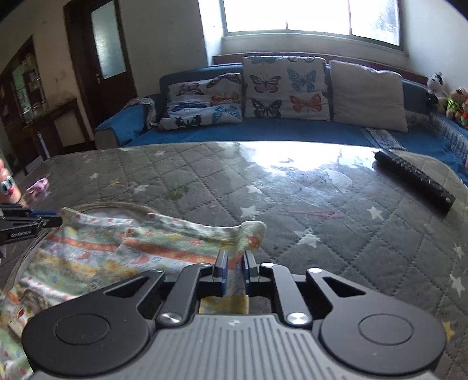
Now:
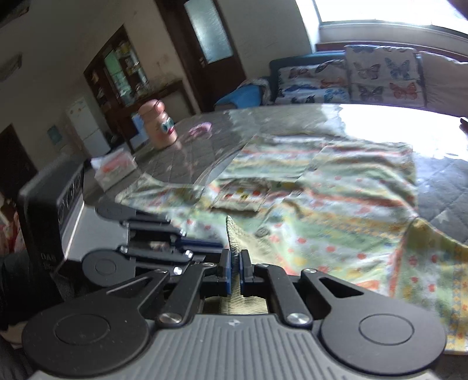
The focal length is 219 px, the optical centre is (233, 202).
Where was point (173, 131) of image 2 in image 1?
[14, 191]
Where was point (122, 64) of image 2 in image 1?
[26, 79]
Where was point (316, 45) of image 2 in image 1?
[214, 58]
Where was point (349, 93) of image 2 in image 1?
[242, 109]
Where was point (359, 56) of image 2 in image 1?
[258, 68]
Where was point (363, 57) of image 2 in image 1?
[262, 69]
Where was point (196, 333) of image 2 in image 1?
on the gripper
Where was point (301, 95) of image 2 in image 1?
[187, 114]
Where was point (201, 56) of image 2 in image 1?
[98, 72]
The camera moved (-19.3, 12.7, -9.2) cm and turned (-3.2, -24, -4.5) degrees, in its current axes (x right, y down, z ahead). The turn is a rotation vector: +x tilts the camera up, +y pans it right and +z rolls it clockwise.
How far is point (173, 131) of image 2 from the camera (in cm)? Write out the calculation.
Same point in image 1: (14, 191)
Lens distortion: too large to triangulate
Estimated depth: about 64.2 cm
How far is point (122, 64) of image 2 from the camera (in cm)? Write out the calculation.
Same point in image 1: (26, 79)
Lens distortion: too large to triangulate
Estimated depth: about 286.7 cm
